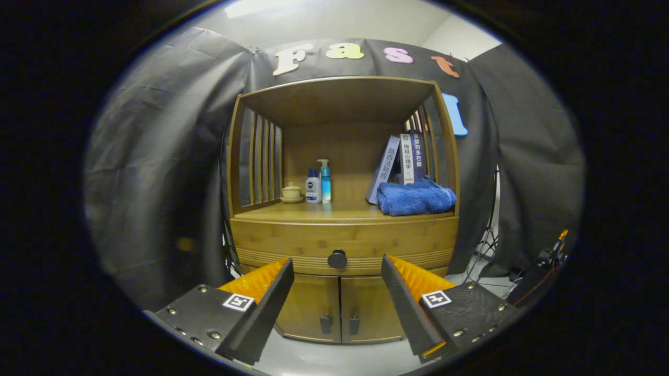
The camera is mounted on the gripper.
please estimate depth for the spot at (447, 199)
The camera is 0.303 m from the spot at (447, 199).
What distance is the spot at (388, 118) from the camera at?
That's 0.591 m.
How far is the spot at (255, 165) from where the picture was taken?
The camera is 0.493 m from the spot at (255, 165).
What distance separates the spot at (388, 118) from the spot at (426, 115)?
Roughly 0.209 m.
